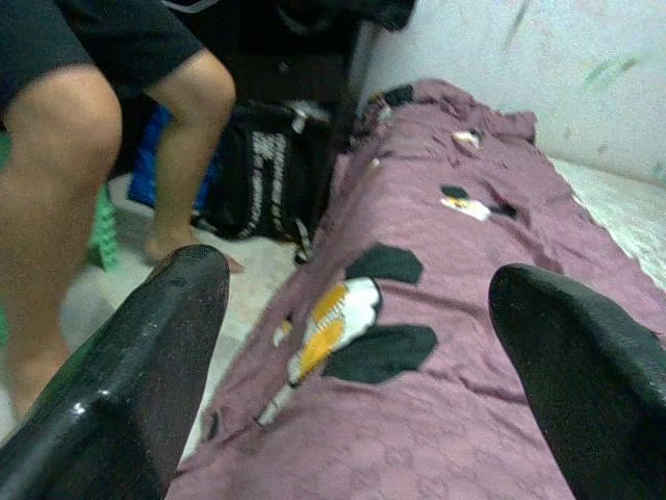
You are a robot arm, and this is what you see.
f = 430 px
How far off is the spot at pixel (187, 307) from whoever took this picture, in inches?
~2.9 inches.
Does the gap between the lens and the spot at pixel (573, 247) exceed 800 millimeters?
No.
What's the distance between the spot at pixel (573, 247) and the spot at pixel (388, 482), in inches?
~21.3 inches.
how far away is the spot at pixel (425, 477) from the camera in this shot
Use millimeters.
~215 millimeters.
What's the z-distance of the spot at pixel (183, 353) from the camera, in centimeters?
~7.4 centimeters.
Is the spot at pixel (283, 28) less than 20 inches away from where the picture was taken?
No.
